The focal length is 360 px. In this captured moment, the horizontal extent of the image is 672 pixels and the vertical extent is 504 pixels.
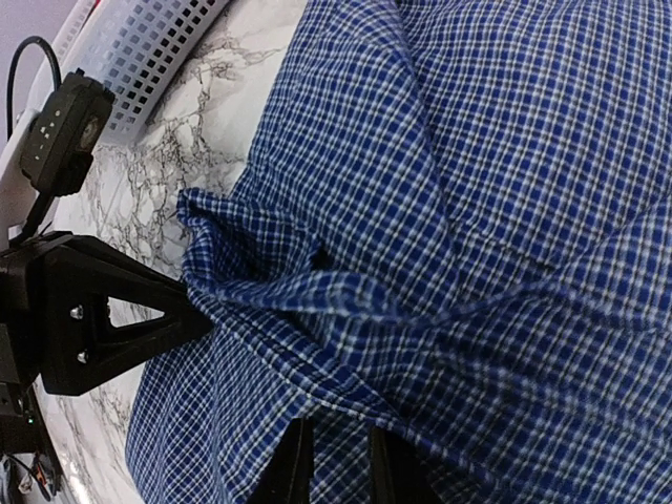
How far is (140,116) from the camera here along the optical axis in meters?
0.280

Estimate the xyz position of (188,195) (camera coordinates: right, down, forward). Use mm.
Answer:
(-66, -25, 162)

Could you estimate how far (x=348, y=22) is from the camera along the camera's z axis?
141 millimetres

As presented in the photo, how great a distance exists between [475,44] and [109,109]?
0.175 metres

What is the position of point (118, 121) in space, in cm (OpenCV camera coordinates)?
(-18.1, -11.1, 26.3)

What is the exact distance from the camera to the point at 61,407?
32.2cm

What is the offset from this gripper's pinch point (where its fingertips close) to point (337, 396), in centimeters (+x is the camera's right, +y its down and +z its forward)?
(0.2, -0.7, 1.0)

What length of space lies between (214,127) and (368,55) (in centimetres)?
14.1

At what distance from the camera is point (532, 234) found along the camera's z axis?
112mm

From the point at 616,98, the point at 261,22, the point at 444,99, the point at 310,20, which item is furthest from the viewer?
the point at 261,22

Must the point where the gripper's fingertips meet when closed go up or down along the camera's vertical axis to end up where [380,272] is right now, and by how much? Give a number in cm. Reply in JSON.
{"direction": "up", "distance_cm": 4.4}

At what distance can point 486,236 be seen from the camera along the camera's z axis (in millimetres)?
121

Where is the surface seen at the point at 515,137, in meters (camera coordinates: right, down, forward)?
(0.071, -0.043, 0.120)

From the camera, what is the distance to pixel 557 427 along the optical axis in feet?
0.293

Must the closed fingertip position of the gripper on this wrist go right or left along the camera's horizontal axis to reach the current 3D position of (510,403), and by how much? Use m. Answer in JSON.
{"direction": "right", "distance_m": 0.058}

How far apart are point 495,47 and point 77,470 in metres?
0.512

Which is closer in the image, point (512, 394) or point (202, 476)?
point (512, 394)

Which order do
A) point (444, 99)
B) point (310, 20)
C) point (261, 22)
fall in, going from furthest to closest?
point (261, 22) > point (310, 20) > point (444, 99)

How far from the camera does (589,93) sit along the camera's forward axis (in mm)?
103

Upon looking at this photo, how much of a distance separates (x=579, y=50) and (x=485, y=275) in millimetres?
100

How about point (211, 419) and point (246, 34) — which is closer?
point (211, 419)

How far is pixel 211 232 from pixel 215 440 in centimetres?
9.4

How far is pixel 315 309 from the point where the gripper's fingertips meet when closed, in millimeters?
37

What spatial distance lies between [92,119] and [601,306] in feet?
0.683

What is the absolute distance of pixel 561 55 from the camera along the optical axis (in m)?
0.108

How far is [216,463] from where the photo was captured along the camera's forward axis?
0.449 ft

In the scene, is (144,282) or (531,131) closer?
(531,131)
